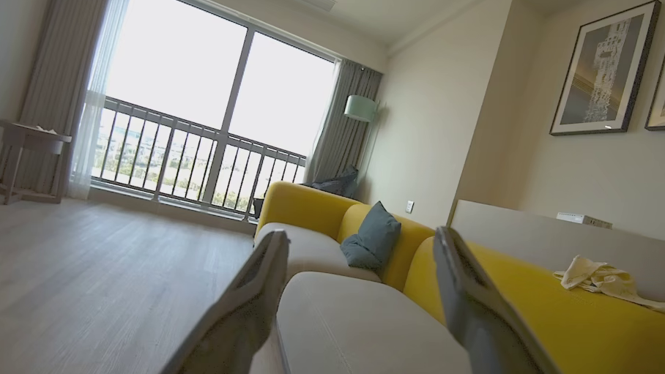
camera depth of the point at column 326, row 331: 111 centimetres
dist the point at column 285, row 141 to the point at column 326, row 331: 281 centimetres
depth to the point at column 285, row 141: 373 centimetres
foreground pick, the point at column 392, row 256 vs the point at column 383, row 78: the point at column 392, row 256
